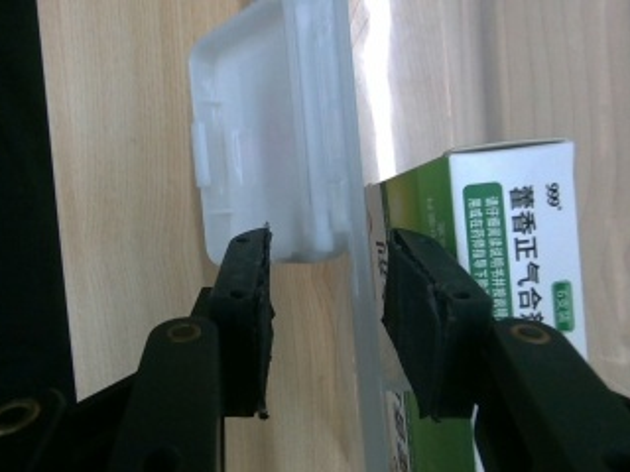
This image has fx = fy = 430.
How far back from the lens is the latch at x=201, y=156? Close to 131mm.
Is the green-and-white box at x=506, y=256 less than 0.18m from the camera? yes
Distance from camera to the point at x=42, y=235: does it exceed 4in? yes
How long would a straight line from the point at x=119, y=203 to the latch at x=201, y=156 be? ~72mm
